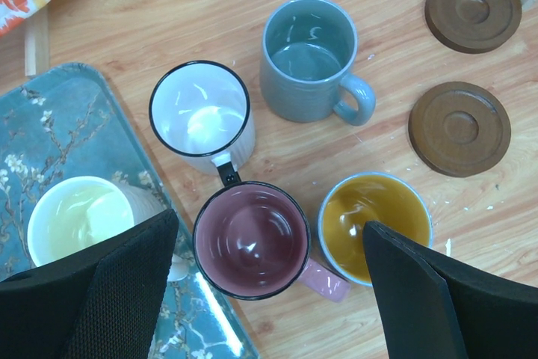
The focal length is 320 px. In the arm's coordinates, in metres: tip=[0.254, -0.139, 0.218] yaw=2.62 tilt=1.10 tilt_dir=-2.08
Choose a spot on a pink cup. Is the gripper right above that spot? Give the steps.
Pink cup: at (252, 239)
Spot straight below the gripper: (276, 241)
Gap right in the image ≈ -0.026 m
Gap up in the image ≈ 0.003 m
Image right, in the arm's axes = (cos(yaw), sin(yaw)) = (cos(2.62), sin(2.62)) = (-0.867, 0.498)
Image up, in the arm's axes = (-sin(yaw), cos(yaw)) = (-0.498, -0.867)
Move = gap right · image right + gap up · image up = -0.026 · (-0.867, 0.498) + 0.003 · (-0.498, -0.867) = (0.021, -0.016) m
Target = tip + move = (0.254, -0.139) + (0.021, -0.016) = (0.275, -0.155) m
Length of the move = √(0.021² + (-0.016)²) = 0.026 m
Lined up (within 0.02 m)? 0.026 ≥ 0.02, so no
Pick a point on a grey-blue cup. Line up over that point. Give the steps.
Grey-blue cup: at (309, 60)
Spot straight below the gripper: (276, 241)
Gap right in the image ≈ 0.037 m
Gap up in the image ≈ 0.211 m
Image right, in the arm's axes = (cos(yaw), sin(yaw)) = (cos(2.62), sin(2.62)) = (-0.867, 0.498)
Image up, in the arm's axes = (-sin(yaw), cos(yaw)) = (-0.498, -0.867)
Move = gap right · image right + gap up · image up = 0.037 · (-0.867, 0.498) + 0.211 · (-0.498, -0.867) = (-0.137, -0.165) m
Target = tip + move = (0.254, -0.139) + (-0.137, -0.165) = (0.117, -0.304) m
Length of the move = √((-0.137)² + (-0.165)²) = 0.214 m
Lined up to begin with (within 0.02 m)? 0.214 ≥ 0.02, so no
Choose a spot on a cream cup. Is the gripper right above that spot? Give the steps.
Cream cup: at (82, 221)
Spot straight below the gripper: (276, 241)
Gap right in the image ≈ -0.202 m
Gap up in the image ≈ 0.018 m
Image right, in the arm's axes = (cos(yaw), sin(yaw)) = (cos(2.62), sin(2.62)) = (-0.867, 0.498)
Image up, in the arm's axes = (-sin(yaw), cos(yaw)) = (-0.498, -0.867)
Move = gap right · image right + gap up · image up = -0.202 · (-0.867, 0.498) + 0.018 · (-0.498, -0.867) = (0.166, -0.116) m
Target = tip + move = (0.254, -0.139) + (0.166, -0.116) = (0.420, -0.255) m
Length of the move = √(0.166² + (-0.116)²) = 0.203 m
Lined up (within 0.02 m)? 0.203 ≥ 0.02, so no
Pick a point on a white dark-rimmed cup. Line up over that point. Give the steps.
White dark-rimmed cup: at (201, 112)
Spot straight below the gripper: (276, 241)
Gap right in the image ≈ -0.079 m
Gap up in the image ≈ 0.130 m
Image right, in the arm's axes = (cos(yaw), sin(yaw)) = (cos(2.62), sin(2.62)) = (-0.867, 0.498)
Image up, in the arm's axes = (-sin(yaw), cos(yaw)) = (-0.498, -0.867)
Move = gap right · image right + gap up · image up = -0.079 · (-0.867, 0.498) + 0.130 · (-0.498, -0.867) = (0.004, -0.152) m
Target = tip + move = (0.254, -0.139) + (0.004, -0.152) = (0.258, -0.291) m
Length of the move = √(0.004² + (-0.152)²) = 0.152 m
Lined up to begin with (within 0.02 m)? 0.152 ≥ 0.02, so no
